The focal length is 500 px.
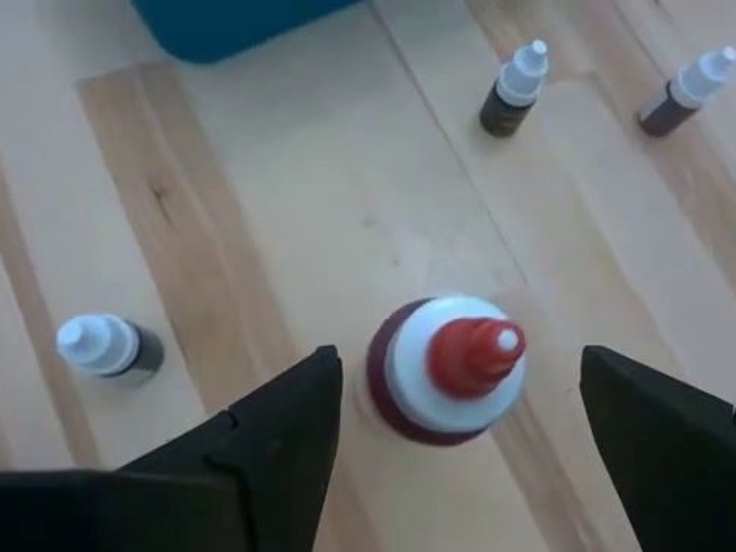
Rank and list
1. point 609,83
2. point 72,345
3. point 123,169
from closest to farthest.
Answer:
point 72,345 → point 123,169 → point 609,83

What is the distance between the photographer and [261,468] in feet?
0.214

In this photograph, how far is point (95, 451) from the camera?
17.5cm

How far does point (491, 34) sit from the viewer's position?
0.777 feet

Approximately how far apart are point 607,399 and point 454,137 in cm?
15.5

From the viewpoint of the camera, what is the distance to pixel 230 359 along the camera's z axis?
187 millimetres

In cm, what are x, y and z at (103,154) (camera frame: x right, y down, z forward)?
(-10.3, -4.8, 20.5)

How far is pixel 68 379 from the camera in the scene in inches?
7.14

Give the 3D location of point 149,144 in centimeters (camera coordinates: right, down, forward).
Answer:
(-8.7, -5.2, 20.8)

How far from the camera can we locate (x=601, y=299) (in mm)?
204

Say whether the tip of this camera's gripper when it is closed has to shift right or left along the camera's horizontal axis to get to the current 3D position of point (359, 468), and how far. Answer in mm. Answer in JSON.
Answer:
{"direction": "left", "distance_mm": 24}

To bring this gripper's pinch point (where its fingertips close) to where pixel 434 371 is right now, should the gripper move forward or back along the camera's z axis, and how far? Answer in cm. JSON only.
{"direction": "back", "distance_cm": 1.9}

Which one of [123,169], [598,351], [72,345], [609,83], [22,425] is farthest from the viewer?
[609,83]

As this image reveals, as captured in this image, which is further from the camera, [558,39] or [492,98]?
[558,39]

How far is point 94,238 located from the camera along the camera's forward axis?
19.6 centimetres

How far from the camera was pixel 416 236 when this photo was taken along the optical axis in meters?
0.205

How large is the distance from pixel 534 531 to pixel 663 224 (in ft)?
0.473

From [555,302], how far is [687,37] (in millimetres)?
171

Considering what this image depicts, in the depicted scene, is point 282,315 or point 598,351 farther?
point 282,315

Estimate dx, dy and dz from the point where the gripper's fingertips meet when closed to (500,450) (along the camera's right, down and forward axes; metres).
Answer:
(0.029, 0.047, 0.076)

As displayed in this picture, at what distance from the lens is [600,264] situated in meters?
0.208

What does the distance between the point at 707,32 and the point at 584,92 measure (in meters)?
0.089

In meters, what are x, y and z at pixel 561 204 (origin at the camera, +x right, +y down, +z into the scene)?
(0.086, -0.032, 0.214)

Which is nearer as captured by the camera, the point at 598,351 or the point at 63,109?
the point at 598,351

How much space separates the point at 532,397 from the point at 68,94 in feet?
0.726

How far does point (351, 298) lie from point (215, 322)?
51mm

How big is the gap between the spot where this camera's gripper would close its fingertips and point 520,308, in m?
0.101
